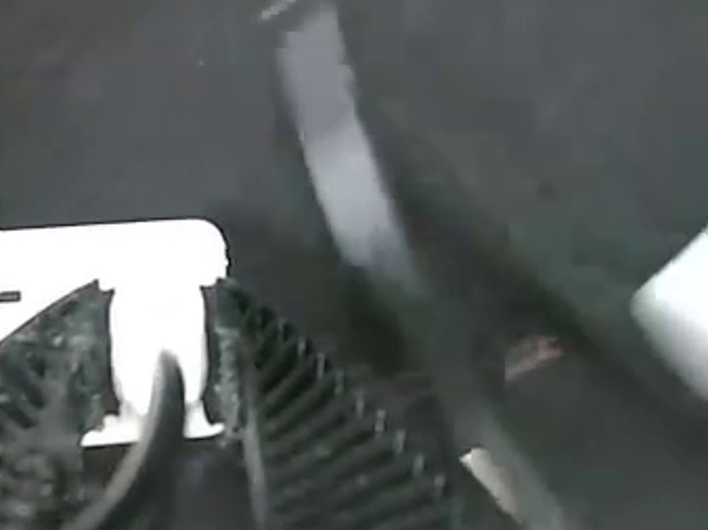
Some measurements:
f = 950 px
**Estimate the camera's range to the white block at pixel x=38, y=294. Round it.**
13 cm

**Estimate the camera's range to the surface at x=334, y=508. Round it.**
9 cm

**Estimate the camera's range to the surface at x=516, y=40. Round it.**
15 cm

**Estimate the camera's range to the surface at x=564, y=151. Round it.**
15 cm

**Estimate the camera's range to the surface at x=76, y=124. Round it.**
14 cm

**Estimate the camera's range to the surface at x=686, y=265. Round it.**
16 cm

